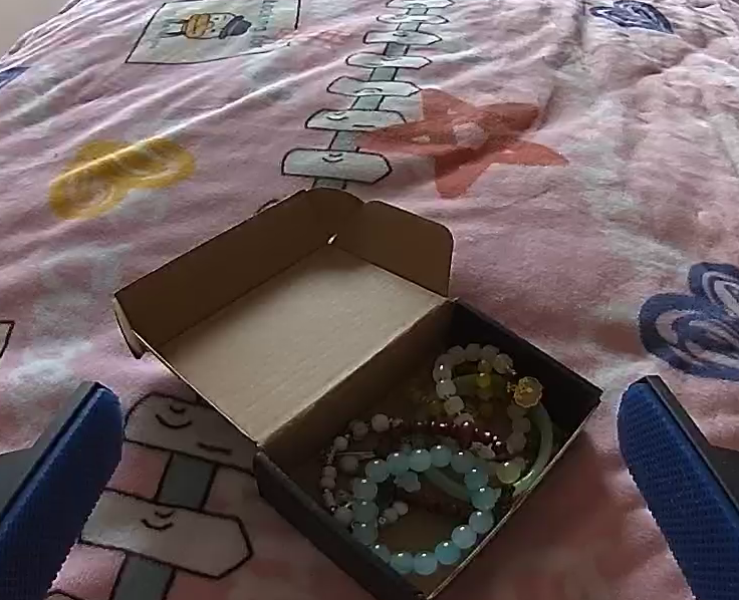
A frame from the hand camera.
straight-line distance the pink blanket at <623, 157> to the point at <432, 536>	36.3 cm
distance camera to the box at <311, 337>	33.5 cm
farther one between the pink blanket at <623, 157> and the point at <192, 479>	The pink blanket at <623, 157>
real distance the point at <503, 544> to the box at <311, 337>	14.9 cm
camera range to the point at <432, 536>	28.4 cm
